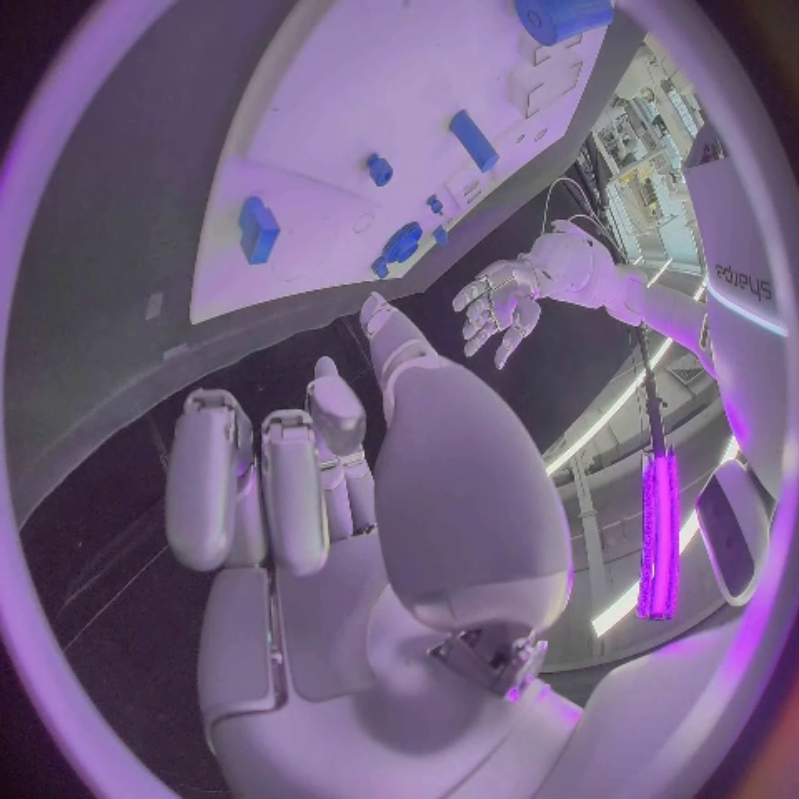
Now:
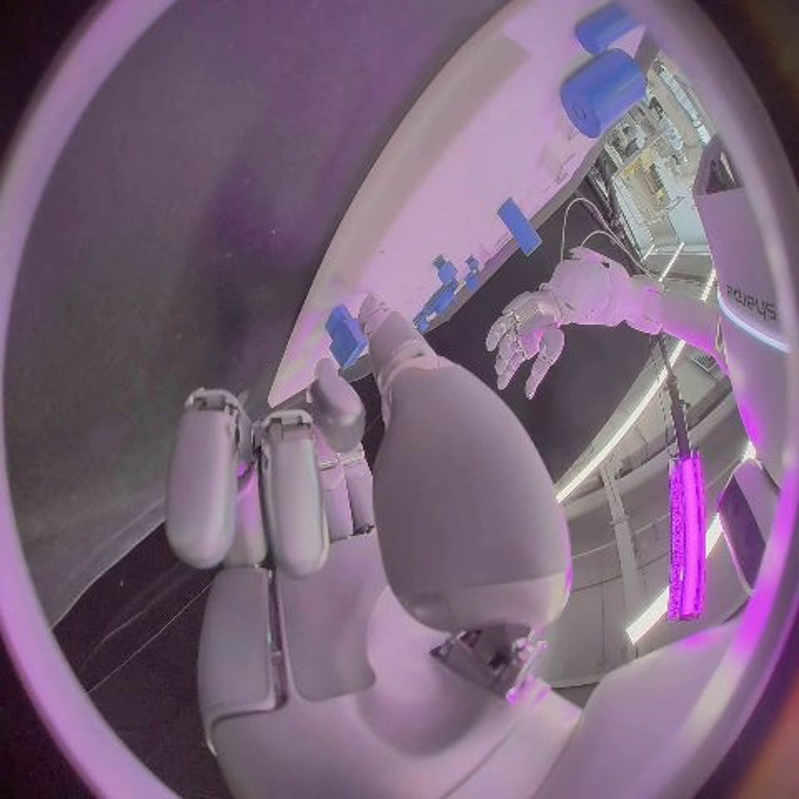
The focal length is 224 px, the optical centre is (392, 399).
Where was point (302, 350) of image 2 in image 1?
[223, 247]
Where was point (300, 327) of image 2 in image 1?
[215, 211]
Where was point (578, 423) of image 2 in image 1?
[550, 413]
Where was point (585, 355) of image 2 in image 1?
[560, 345]
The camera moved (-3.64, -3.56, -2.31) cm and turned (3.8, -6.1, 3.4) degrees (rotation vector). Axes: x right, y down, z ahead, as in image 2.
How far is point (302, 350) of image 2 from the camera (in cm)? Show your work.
Match in image 1: (223, 247)
Lens distortion: too large to triangulate
Depth ≈ 14.0 cm
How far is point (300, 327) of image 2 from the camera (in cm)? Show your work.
Match in image 1: (215, 211)
Lens distortion: too large to triangulate
Depth ≈ 11.7 cm
